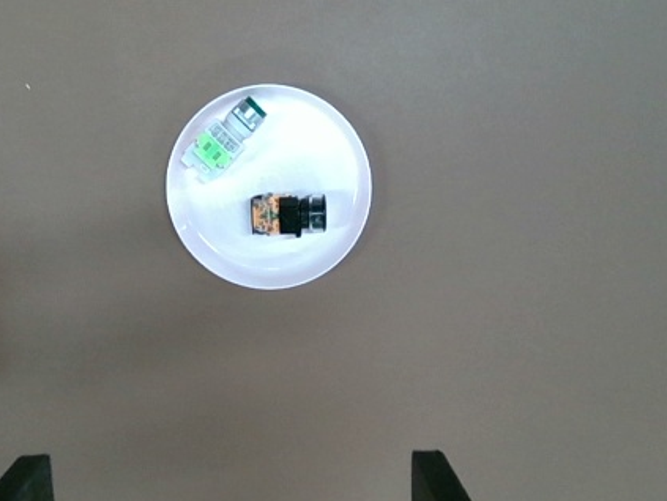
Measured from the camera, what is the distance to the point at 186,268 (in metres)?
0.57

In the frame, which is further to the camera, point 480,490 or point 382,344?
point 480,490

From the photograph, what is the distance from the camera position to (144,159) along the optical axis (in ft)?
1.80

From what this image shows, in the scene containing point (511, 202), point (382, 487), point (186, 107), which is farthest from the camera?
point (382, 487)

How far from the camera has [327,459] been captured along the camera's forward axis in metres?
0.62

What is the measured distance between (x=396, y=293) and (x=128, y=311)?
10.19 inches

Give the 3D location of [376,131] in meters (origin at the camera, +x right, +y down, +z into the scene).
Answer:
(0.037, -0.108, 0.556)

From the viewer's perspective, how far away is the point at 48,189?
549mm

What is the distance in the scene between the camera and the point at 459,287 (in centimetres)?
59.1

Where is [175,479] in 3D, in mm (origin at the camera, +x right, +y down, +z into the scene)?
(-163, 237, 618)

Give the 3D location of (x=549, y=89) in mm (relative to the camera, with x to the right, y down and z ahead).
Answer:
(189, -143, 557)

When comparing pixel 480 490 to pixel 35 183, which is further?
pixel 480 490

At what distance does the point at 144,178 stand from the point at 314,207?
0.16 metres

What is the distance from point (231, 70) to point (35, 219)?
0.765 ft

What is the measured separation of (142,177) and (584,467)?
520 mm

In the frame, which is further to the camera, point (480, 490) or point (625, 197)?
point (480, 490)

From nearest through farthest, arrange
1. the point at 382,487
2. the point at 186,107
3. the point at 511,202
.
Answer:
the point at 186,107 < the point at 511,202 < the point at 382,487

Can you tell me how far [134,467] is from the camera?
24.12 inches

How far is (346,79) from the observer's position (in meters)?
0.55

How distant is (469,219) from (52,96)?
39.9 centimetres

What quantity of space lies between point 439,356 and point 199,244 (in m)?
0.25

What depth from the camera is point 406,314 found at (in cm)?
59.4

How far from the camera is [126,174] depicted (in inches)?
21.67
